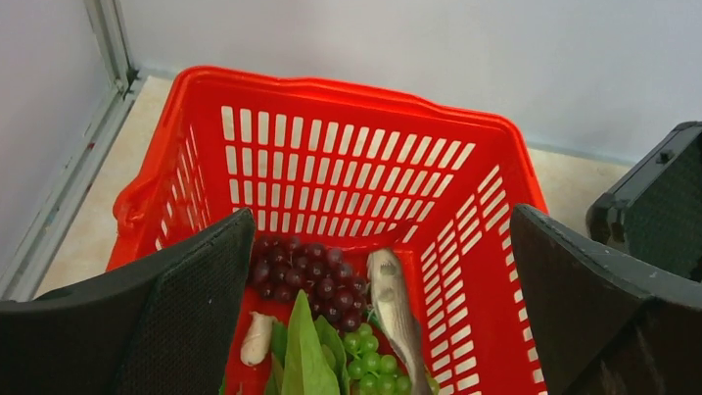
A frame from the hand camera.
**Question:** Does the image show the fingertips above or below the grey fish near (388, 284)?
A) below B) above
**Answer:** B

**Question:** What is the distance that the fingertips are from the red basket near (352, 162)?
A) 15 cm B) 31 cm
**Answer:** B

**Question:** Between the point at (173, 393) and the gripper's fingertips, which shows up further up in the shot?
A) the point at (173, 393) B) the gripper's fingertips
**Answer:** B

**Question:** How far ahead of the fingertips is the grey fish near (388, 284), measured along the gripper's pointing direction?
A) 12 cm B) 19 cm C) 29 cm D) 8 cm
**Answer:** A

